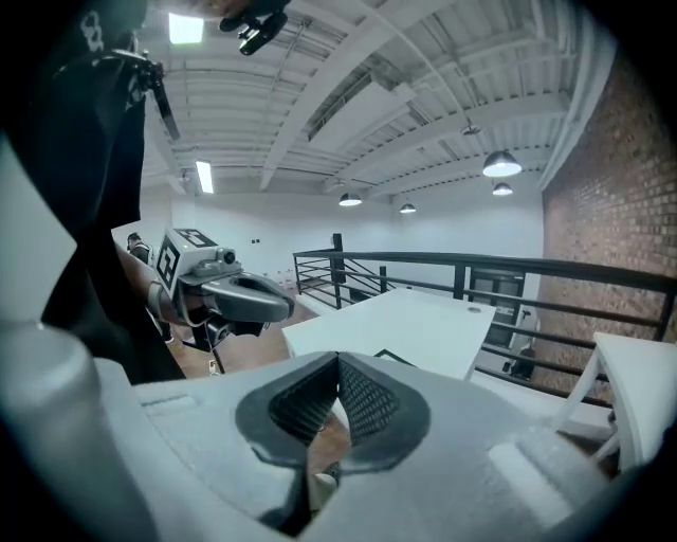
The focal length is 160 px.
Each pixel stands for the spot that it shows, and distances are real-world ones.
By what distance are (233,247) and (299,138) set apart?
272.1 centimetres

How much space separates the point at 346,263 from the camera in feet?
14.451

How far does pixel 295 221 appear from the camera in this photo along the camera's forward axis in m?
4.084

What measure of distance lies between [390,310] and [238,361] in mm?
1732

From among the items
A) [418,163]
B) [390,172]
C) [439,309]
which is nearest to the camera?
[439,309]

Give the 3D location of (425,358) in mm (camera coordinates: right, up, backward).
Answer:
(252, -259, -403)

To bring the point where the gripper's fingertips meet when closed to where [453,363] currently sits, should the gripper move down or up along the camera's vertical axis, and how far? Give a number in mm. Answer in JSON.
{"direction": "down", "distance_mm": 207}

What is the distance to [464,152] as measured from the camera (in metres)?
2.497

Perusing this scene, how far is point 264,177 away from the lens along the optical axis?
118.31 inches

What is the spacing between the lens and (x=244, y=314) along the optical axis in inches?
5.81

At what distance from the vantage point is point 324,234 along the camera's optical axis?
15.033ft

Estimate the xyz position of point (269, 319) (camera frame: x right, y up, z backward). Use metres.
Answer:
(-0.071, -0.048, -0.147)

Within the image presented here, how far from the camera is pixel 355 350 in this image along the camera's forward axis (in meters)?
0.484

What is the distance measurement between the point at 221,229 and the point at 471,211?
6.879 meters

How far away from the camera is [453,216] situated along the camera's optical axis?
442.6 cm

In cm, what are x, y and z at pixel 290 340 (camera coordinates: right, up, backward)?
(-19.1, -26.6, -56.5)

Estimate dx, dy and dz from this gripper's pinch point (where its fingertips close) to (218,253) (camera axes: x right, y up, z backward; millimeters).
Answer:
(-169, 78, -90)

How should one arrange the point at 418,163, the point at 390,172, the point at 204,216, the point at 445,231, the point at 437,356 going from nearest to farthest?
the point at 437,356 → the point at 204,216 → the point at 418,163 → the point at 390,172 → the point at 445,231

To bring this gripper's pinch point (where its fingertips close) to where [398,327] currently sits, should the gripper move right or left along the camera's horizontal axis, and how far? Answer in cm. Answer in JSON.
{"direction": "right", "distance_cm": 23.8}

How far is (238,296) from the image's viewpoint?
0.147 m

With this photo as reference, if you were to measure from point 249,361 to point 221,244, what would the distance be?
2.898 metres

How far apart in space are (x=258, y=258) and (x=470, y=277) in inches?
261.79

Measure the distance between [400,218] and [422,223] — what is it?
97.1 cm

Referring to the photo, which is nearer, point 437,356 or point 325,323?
point 437,356

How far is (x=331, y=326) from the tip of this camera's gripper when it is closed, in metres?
0.582

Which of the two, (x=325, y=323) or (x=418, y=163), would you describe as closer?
(x=325, y=323)

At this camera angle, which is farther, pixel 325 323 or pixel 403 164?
pixel 403 164
